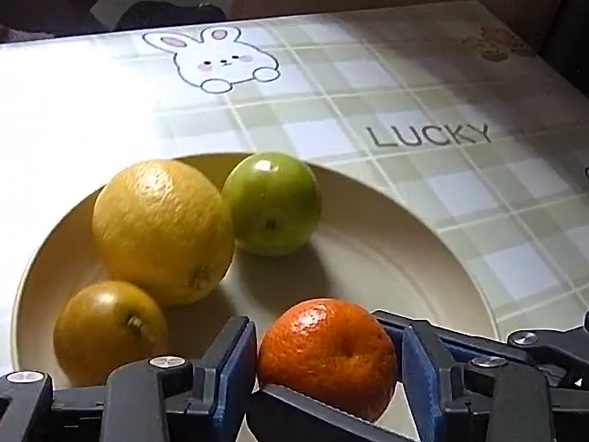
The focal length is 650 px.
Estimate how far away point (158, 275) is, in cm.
23.1
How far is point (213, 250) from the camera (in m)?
0.241
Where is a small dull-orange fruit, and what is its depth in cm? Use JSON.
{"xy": [110, 331], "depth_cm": 20.6}
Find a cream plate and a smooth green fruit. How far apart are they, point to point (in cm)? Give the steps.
Cream plate: pixel (425, 255), depth ≈ 29.9 cm
Smooth green fruit: pixel (272, 203), depth ≈ 27.6 cm
Offset across the image ≈ 7.4 cm
Depth offset = 29.9 − 27.6 = 2.3 cm
Straight-line distance = √(offset across the image² + depth offset²) = √(7.4² + 2.3²) = 7.7 cm
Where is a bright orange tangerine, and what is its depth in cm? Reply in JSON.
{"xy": [328, 358], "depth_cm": 13.8}
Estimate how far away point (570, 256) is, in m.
0.353
